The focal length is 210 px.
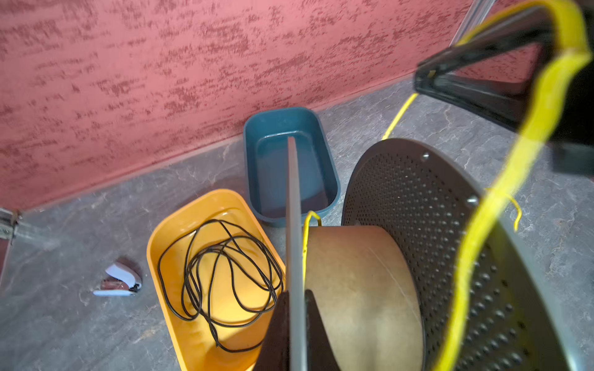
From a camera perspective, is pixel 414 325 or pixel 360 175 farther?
pixel 360 175

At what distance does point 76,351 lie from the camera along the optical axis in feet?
1.042

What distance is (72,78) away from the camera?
0.320 metres

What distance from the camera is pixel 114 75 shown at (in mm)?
338

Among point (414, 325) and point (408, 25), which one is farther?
point (408, 25)

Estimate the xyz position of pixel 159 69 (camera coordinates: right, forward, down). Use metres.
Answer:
(-0.232, 0.357, -0.184)

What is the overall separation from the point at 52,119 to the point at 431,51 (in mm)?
888

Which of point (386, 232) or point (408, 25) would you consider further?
point (408, 25)

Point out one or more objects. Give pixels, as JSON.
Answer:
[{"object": "spool", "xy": [359, 282]}]

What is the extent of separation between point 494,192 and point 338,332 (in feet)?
0.265

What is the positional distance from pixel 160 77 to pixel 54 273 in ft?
1.241

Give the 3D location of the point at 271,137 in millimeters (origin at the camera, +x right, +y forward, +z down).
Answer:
(-55, 503, -106)

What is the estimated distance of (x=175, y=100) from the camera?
0.410 meters

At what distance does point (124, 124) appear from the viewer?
405 millimetres

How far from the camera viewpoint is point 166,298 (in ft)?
0.955

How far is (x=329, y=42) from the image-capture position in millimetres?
451

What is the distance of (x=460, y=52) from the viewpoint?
0.415 ft

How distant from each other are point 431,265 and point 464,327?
0.076 ft
